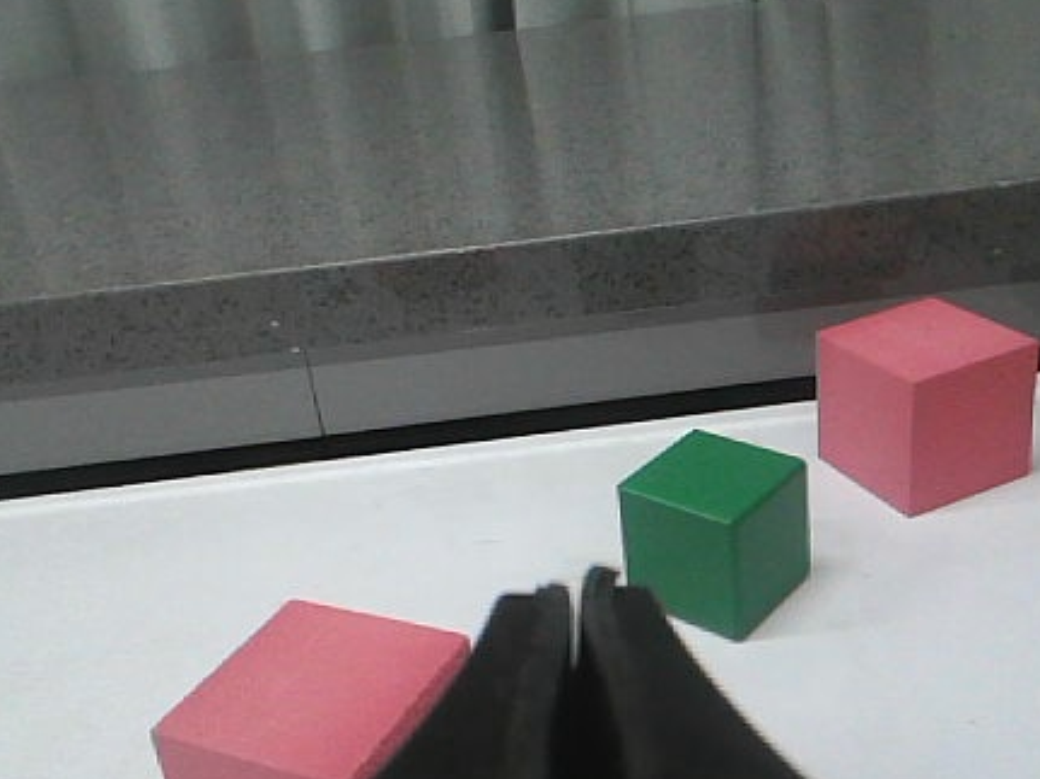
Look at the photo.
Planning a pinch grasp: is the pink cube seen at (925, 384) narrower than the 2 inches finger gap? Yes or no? no
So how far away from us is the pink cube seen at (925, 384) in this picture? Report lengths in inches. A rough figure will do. 17
